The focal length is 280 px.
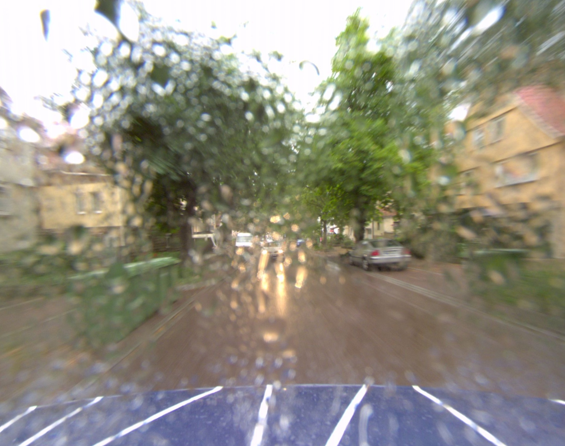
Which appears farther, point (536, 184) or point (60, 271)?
point (536, 184)

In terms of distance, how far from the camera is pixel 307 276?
38.9 feet

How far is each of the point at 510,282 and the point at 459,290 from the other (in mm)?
2558

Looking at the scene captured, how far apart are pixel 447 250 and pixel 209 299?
11976 mm

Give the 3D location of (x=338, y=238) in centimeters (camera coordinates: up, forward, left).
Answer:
(-226, 4124, -796)

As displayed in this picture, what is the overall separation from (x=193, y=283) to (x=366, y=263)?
299 inches

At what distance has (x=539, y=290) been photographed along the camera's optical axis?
579 centimetres

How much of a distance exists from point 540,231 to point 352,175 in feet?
28.8

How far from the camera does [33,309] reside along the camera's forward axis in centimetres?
689

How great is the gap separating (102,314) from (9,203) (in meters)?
11.6

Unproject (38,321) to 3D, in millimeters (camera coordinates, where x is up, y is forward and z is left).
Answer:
(-2117, 5761, 5264)

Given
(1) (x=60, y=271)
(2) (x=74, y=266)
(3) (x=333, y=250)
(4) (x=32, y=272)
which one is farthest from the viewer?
(3) (x=333, y=250)

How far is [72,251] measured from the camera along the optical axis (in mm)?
9997

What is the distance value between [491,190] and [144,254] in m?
20.8

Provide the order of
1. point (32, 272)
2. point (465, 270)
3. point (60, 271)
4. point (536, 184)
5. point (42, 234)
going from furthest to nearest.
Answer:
1. point (42, 234)
2. point (536, 184)
3. point (60, 271)
4. point (32, 272)
5. point (465, 270)

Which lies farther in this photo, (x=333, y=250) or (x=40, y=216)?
(x=333, y=250)

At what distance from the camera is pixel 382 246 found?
12.2 metres

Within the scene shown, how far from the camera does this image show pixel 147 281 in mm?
5136

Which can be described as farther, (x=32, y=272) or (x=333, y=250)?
(x=333, y=250)

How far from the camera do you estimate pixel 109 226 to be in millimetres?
17363

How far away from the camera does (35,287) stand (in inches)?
320

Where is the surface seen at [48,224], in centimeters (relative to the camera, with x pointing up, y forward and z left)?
(-8, 1781, 1516)

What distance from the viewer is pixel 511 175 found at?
15.8 meters
